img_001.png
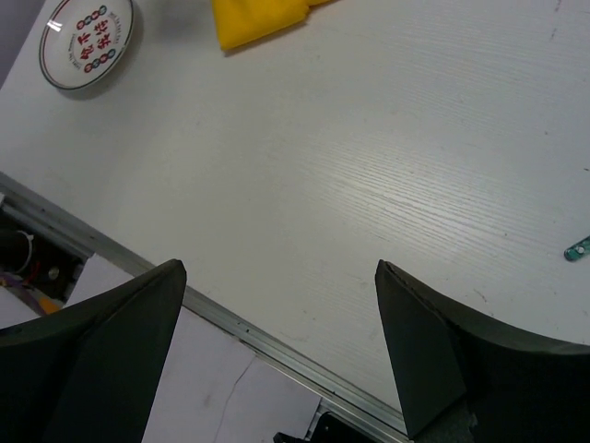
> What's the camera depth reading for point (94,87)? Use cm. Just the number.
59.1
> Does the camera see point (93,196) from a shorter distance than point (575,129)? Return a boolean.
false
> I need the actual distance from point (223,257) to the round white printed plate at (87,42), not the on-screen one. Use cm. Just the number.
46.8
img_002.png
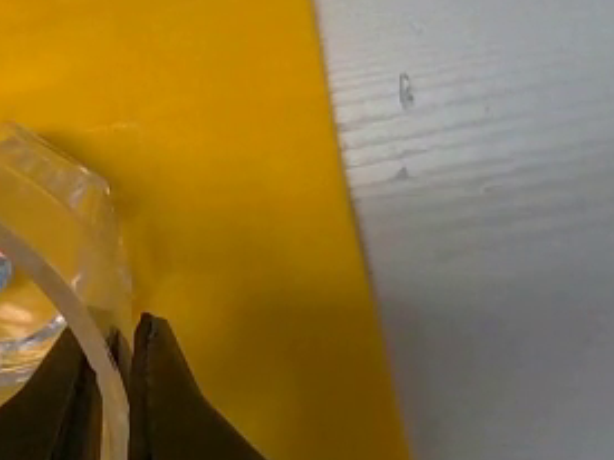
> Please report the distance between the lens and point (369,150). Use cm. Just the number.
21.5
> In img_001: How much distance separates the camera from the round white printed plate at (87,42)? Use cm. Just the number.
61.2
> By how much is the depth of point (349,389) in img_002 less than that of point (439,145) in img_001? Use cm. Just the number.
18.7
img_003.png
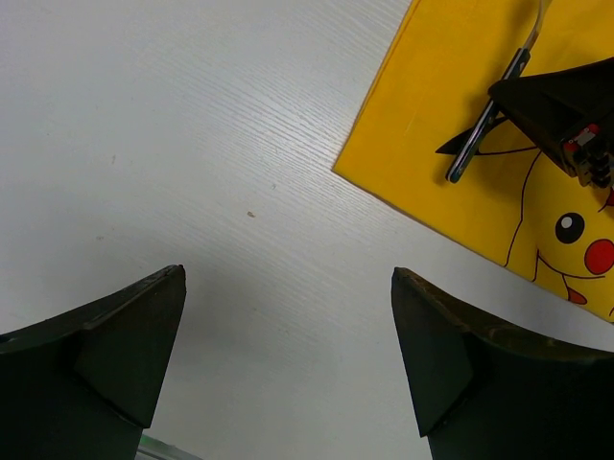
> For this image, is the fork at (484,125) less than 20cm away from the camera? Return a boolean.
false
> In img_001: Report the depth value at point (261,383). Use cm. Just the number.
41.5
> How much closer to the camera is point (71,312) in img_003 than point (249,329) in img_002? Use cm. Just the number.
11.8
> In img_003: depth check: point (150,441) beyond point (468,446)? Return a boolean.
true
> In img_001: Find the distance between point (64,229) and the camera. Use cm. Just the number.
55.8
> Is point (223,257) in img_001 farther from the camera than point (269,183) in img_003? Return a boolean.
true
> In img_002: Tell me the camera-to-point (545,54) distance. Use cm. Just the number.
21.3
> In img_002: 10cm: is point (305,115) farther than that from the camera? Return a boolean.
true
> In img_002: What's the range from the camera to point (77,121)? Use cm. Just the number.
21.7
